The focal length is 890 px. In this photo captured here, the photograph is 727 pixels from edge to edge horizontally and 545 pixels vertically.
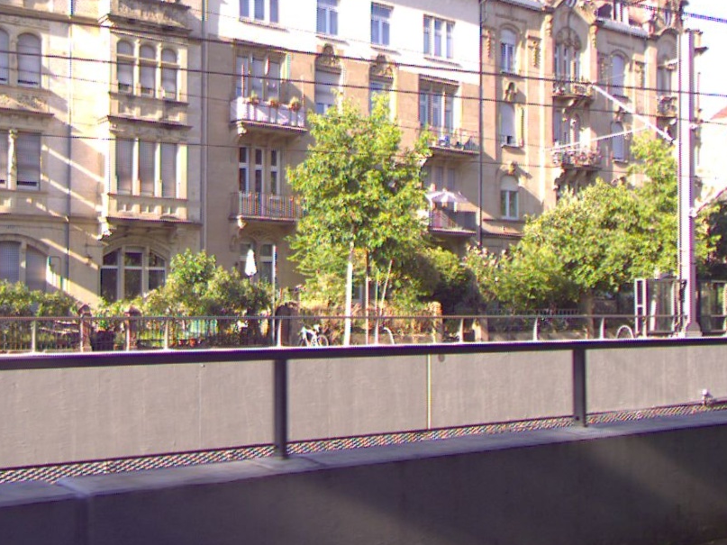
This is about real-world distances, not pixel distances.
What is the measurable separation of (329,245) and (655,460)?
96.1ft

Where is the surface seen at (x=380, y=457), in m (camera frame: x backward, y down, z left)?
(-14.92, 2.92, -0.23)

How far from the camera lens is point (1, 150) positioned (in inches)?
1152

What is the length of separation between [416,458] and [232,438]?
12.5 feet

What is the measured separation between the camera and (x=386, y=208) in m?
26.0

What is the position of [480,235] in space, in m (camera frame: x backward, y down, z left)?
(-45.84, -1.74, -5.48)

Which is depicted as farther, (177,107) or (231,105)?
(231,105)

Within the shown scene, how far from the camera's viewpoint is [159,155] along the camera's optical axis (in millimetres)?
32707

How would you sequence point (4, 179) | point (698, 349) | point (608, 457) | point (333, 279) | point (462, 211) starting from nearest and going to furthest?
point (608, 457), point (698, 349), point (4, 179), point (333, 279), point (462, 211)

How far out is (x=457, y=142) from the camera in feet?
142

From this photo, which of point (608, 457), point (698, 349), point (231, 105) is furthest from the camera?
point (231, 105)

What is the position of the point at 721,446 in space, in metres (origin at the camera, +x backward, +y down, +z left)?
(-5.72, 0.98, -2.02)

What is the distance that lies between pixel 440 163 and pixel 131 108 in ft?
56.2

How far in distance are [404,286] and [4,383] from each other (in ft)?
95.7

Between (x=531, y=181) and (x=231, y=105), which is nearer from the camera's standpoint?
(x=231, y=105)

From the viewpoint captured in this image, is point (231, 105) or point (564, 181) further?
point (564, 181)

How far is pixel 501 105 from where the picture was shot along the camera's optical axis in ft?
156

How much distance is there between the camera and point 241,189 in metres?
36.1

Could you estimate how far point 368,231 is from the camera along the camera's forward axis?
25.9 m

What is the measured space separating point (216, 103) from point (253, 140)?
241 centimetres

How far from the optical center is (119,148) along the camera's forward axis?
3150 cm

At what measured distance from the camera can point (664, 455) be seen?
534 centimetres

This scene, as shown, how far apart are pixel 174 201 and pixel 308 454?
67.8ft
